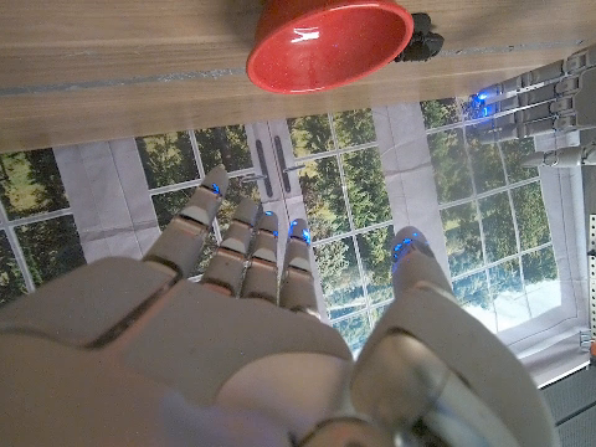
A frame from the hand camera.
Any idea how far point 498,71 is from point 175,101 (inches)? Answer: It's about 26.5 inches.
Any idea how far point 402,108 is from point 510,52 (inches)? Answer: It's about 9.9 inches.
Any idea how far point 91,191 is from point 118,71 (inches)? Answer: It's about 13.7 inches.
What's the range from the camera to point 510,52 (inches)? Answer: I'd estimate 20.2 inches.
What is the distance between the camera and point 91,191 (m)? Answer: The depth is 0.590 metres.
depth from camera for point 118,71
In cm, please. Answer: It's about 33.8 centimetres away.
